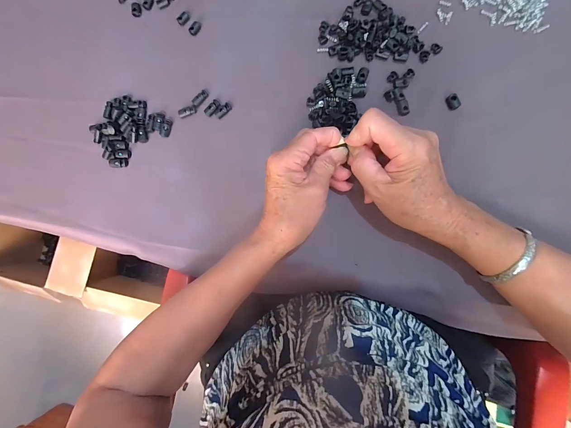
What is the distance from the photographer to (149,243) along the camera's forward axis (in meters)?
0.328

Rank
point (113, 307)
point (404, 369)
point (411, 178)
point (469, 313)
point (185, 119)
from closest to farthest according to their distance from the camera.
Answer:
1. point (411, 178)
2. point (404, 369)
3. point (469, 313)
4. point (185, 119)
5. point (113, 307)

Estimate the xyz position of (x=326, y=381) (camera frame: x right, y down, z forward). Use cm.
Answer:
(3.5, 14.3, 23.9)

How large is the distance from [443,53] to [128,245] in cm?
42.1

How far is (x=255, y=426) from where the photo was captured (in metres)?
0.204

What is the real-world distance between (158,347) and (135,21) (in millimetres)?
397

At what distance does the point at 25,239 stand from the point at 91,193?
2.538ft

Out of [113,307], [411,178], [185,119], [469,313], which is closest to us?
[411,178]

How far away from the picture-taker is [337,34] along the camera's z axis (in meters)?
0.323

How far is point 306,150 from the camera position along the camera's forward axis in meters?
0.259

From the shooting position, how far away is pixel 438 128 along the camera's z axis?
30.4 cm

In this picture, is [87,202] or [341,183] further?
[87,202]

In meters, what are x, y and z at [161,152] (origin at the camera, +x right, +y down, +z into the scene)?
(-0.151, -0.075, 0.340)

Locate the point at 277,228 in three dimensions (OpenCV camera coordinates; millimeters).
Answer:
(-7, 13, 252)

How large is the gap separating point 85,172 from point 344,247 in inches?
12.90

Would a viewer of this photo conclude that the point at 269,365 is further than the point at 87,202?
No

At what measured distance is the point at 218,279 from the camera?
263mm

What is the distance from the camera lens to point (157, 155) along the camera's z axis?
33.9cm

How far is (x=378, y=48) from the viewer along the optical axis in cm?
31.6

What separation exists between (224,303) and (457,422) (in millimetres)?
220

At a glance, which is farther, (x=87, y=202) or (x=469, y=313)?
(x=87, y=202)

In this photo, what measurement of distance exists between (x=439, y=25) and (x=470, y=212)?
223mm

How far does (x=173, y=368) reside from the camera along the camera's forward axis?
0.851ft
